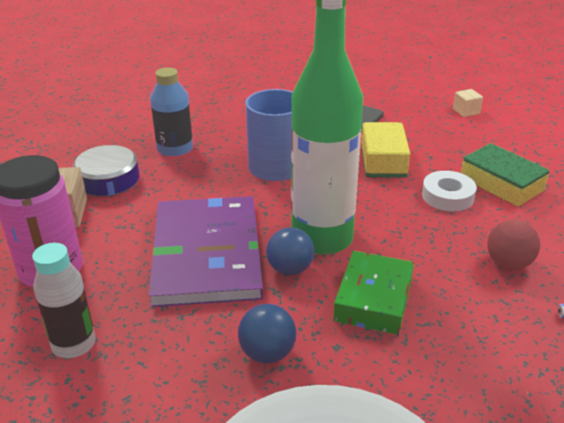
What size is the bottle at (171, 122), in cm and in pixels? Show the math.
Physical size ~ 12.5 cm
Edge pixels: (165, 67), (175, 155)
Size in the image = sqrt((175 - 165)**2 + (155 - 67)**2) = 89 px
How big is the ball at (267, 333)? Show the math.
Physical size ~ 5.5 cm
Edge pixels: (267, 304), (267, 363)
Size in the image = 363 - 304 = 59 px
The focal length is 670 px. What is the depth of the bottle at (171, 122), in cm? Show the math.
Depth = focal length * physical size / size in the image = 670 * 12.5 / 89 = 94.1 cm
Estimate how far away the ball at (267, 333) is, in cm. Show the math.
Depth = focal length * physical size / size in the image = 670 * 5.5 / 59 = 62.5 cm
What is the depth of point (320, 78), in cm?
67.7
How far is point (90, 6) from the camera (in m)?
1.515
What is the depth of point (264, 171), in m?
0.914
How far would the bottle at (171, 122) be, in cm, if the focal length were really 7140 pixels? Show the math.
Depth = focal length * physical size / size in the image = 7140 * 12.5 / 89 = 1002.8 cm
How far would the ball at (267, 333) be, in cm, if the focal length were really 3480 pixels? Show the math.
Depth = focal length * physical size / size in the image = 3480 * 5.5 / 59 = 324.4 cm
